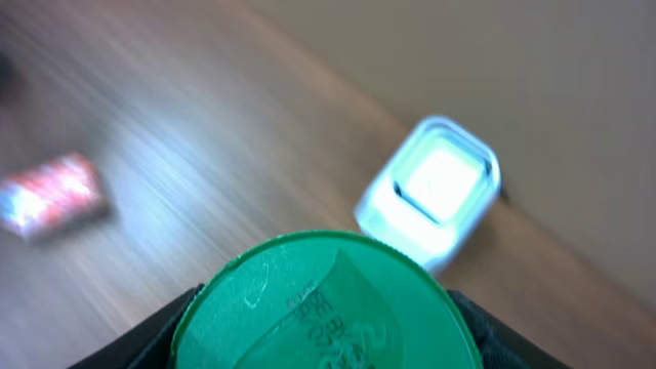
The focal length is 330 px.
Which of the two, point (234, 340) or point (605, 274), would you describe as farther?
point (605, 274)

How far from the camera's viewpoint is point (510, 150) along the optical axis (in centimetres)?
36.2

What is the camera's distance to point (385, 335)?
0.230ft

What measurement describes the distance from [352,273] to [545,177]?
1.195ft

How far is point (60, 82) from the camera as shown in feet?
1.304

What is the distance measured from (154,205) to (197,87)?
16.6cm

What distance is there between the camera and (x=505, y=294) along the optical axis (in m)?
0.353

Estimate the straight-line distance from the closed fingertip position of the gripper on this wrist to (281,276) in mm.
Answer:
27

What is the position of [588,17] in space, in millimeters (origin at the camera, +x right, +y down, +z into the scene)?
(197, -124, 245)

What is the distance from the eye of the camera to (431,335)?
0.070 metres

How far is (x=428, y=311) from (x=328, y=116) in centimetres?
37.7

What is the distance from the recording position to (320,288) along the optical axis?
7.3 cm

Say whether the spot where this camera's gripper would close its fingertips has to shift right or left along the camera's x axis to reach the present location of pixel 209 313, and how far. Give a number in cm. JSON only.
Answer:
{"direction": "left", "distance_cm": 2.5}

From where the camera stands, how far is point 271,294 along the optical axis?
2.86 inches

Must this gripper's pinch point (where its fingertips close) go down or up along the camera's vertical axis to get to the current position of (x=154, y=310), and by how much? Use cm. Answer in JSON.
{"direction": "down", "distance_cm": 8.0}

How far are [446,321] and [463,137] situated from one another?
28.8 cm

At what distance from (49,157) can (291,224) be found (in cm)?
26.9

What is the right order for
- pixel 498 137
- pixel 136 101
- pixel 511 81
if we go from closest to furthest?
pixel 511 81, pixel 498 137, pixel 136 101

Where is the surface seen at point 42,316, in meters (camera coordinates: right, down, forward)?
(-0.244, 0.115, 0.285)

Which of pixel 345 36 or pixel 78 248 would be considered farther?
pixel 345 36

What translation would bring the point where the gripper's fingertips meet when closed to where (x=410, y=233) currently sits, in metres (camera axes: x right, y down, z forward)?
(0.080, 0.011, 0.216)

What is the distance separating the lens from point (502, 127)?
351 millimetres

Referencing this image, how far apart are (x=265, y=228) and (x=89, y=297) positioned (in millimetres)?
169

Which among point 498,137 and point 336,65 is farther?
point 336,65

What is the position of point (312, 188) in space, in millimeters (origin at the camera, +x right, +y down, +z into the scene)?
(-14, 5, 379)

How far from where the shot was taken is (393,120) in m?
0.442

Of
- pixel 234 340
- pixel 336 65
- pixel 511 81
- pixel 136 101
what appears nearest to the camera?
pixel 234 340
